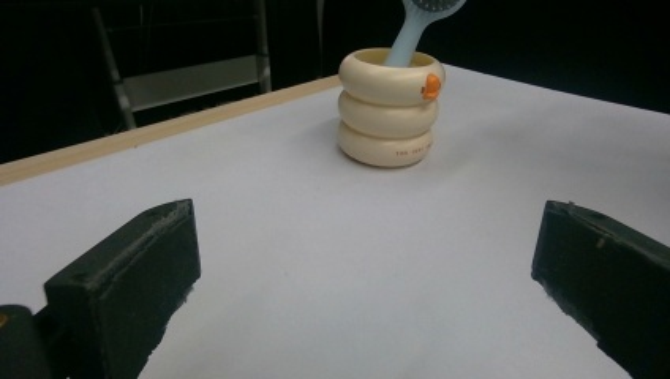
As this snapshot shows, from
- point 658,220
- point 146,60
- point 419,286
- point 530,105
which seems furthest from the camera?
point 146,60

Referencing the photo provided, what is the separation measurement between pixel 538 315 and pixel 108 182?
0.362m

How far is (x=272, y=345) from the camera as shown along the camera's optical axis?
191mm

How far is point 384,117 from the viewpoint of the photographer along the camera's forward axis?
317 mm

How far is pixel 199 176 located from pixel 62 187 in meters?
0.117

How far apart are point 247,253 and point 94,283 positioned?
19.8 centimetres

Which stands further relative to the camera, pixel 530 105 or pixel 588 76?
pixel 588 76

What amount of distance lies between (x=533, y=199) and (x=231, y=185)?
0.926ft

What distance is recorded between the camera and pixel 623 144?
426mm

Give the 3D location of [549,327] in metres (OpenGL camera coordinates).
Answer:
(0.131, -0.084, -0.208)

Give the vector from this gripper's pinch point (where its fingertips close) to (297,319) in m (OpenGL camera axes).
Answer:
(-0.032, -0.070, -0.091)

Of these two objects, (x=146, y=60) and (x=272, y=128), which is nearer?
(x=272, y=128)

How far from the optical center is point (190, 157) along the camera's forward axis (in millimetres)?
359

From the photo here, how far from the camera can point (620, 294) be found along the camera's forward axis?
67mm

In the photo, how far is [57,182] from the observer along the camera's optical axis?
12.23 inches

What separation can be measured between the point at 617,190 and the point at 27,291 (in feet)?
1.620

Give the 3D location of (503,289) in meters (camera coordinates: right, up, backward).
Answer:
(0.114, -0.068, -0.230)

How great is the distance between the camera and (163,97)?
1.665 meters

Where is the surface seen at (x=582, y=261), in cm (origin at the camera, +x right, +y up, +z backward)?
(5.4, -1.6, -7.4)

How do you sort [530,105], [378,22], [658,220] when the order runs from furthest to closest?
1. [378,22]
2. [530,105]
3. [658,220]

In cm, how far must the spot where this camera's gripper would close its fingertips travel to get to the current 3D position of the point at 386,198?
20.1

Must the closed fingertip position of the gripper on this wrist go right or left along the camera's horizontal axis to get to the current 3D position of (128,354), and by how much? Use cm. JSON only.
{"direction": "left", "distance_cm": 4.7}

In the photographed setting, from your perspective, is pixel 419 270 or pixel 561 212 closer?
pixel 561 212

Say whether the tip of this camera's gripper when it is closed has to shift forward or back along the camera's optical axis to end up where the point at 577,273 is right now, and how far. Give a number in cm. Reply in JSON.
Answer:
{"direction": "back", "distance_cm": 3.8}

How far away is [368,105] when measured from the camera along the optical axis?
12.51 inches

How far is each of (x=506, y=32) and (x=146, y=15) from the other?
4.776 ft

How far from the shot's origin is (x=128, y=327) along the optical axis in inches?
2.40
